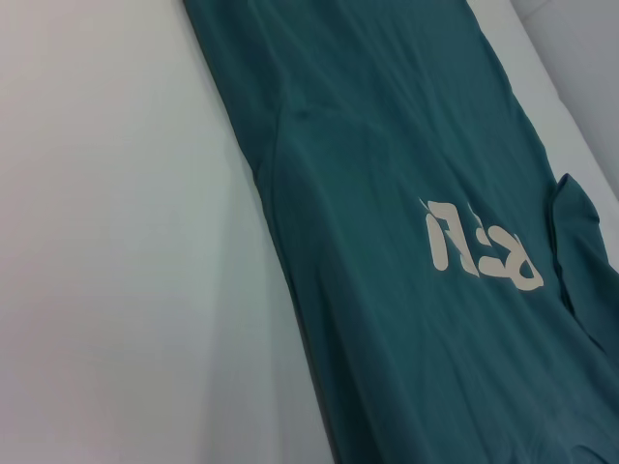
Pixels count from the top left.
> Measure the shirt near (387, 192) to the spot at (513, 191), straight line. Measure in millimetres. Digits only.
209
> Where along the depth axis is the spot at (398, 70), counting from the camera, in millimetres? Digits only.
429
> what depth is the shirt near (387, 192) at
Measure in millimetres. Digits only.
321
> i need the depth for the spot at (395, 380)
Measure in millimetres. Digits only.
219
